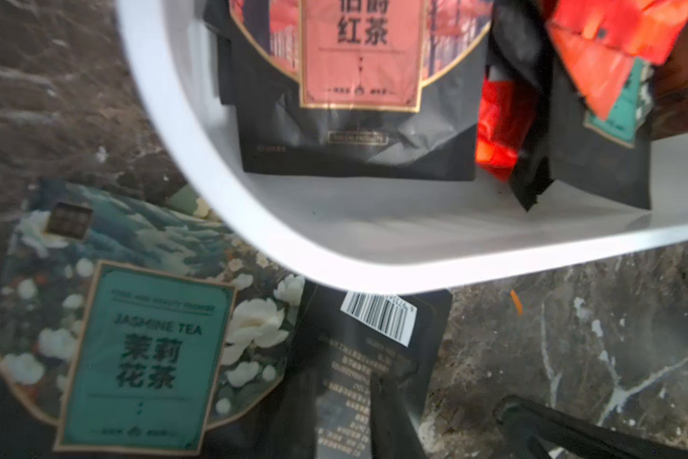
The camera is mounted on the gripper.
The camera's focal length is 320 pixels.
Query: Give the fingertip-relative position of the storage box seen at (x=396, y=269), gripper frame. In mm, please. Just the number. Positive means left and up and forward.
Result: -9, 50, -11
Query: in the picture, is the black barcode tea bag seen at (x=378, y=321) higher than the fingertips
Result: yes
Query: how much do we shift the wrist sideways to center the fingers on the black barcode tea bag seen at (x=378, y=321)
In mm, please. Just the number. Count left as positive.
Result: -11
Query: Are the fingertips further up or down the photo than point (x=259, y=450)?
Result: up
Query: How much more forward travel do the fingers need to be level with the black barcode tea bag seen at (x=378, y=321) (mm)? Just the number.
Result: 34
